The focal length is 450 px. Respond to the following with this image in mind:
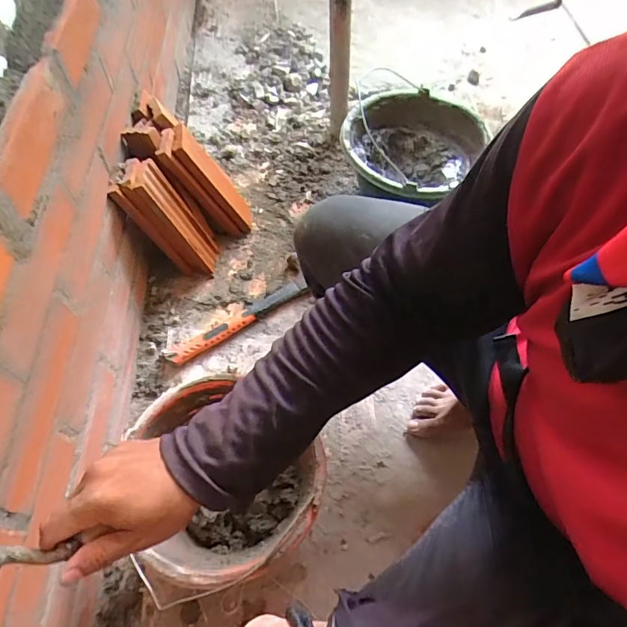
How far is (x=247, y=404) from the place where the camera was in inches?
14.64

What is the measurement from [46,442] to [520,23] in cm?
166.1

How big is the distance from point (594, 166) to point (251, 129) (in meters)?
0.989

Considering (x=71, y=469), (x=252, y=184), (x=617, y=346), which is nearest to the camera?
(x=617, y=346)

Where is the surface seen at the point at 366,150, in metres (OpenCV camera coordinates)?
(0.104, -0.321, 0.880)

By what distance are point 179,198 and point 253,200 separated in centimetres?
21.6

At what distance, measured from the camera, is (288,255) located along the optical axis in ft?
2.927

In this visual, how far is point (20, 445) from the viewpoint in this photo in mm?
449

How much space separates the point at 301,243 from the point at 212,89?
0.797 meters

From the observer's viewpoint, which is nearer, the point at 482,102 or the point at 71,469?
the point at 71,469

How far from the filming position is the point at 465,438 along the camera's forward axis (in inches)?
27.14

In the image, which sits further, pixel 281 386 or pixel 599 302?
pixel 281 386

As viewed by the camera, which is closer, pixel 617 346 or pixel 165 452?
pixel 617 346

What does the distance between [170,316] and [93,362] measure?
218mm

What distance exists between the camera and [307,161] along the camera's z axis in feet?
3.377

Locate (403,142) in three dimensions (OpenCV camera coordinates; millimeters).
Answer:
(182, -345, 906)

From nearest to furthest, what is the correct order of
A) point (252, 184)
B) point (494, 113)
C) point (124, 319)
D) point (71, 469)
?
1. point (71, 469)
2. point (124, 319)
3. point (252, 184)
4. point (494, 113)

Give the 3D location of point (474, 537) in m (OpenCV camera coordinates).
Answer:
(0.146, 0.202, 0.405)

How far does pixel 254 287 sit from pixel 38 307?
0.419 metres

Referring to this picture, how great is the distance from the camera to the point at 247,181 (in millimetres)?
1006

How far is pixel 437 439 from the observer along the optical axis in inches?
27.28

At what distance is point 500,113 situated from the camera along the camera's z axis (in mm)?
1205

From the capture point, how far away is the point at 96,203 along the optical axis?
0.647 meters
